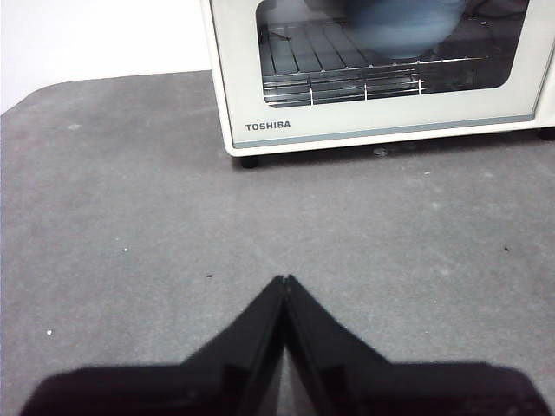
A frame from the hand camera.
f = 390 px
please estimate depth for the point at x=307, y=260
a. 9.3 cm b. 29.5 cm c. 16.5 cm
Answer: b. 29.5 cm
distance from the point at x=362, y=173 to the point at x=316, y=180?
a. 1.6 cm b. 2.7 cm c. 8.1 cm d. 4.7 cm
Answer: d. 4.7 cm
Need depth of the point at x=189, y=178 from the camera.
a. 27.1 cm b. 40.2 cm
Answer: b. 40.2 cm
